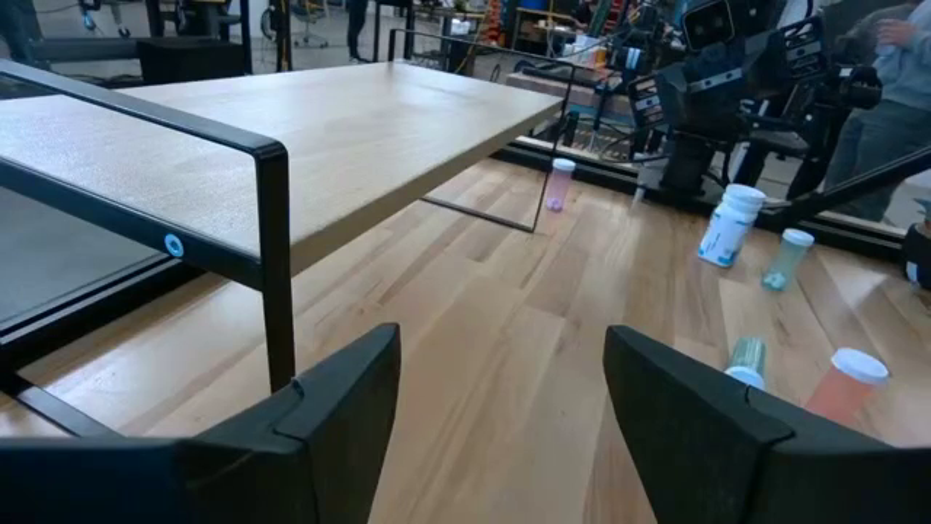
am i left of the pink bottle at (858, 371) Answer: Yes
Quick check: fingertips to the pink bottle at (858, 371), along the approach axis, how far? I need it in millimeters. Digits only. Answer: 148
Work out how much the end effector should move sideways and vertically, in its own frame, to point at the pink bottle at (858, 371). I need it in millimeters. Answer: right 226; down 101
